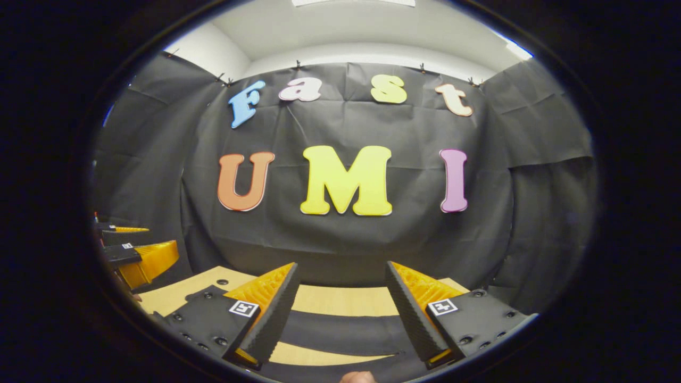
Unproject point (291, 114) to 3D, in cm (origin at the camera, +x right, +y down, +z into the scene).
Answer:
(-24.1, -45.1, 72.5)

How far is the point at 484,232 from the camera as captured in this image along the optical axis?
2.140 feet

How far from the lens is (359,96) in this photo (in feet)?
2.428

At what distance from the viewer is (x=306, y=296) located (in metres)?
0.576

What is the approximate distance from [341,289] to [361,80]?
1213 millimetres

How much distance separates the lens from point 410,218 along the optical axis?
26.65 inches

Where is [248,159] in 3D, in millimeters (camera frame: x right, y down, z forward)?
(-406, -180, 659)

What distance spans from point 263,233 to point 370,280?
52.1cm

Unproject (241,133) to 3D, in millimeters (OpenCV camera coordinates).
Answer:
(-462, -328, 650)

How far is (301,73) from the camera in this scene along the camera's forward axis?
0.754 meters

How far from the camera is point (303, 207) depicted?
69.3cm

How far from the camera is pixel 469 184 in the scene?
0.691m

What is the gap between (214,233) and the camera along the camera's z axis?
1.885 feet

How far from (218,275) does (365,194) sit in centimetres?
76.9

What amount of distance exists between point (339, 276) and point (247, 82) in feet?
4.122

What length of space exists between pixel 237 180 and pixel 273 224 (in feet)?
0.879

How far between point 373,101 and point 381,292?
103.9cm

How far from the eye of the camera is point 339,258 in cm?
68.5
